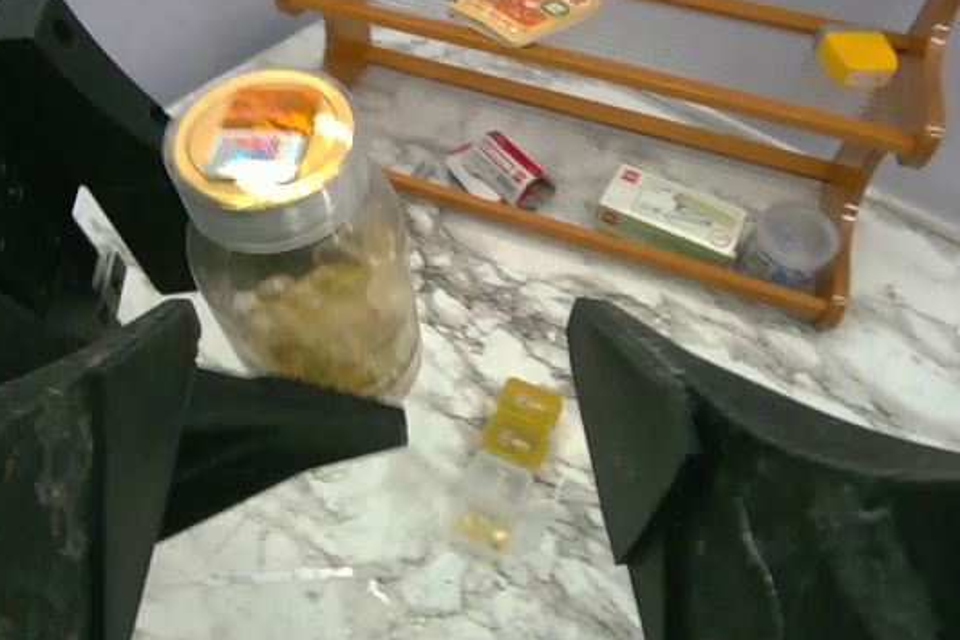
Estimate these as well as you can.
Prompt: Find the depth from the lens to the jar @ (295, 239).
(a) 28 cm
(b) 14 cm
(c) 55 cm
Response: b

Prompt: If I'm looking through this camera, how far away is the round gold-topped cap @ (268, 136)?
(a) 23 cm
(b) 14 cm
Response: b

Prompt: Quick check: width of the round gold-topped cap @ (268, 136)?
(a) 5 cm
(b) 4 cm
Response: b

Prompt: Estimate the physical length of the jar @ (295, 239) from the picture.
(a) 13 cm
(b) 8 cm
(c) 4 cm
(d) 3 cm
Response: b

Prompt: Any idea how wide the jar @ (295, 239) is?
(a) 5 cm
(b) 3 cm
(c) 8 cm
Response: a

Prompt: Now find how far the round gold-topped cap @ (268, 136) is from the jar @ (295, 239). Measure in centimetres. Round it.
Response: 2 cm

